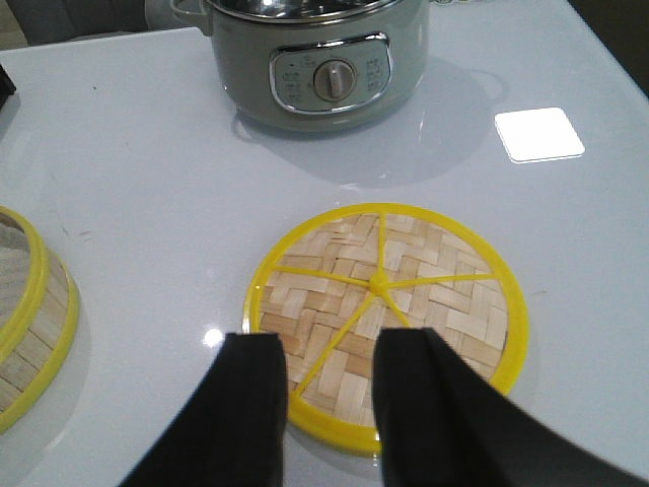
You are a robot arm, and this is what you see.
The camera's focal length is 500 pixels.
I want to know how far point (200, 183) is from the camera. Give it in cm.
Around 53.1 centimetres.

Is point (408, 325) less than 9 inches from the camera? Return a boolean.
False

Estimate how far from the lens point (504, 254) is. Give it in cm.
Around 44.1 centimetres.

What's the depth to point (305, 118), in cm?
Around 51.8 centimetres.

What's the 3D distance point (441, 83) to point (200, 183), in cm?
Around 31.2 centimetres.

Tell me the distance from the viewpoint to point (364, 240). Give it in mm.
Around 426 millimetres.

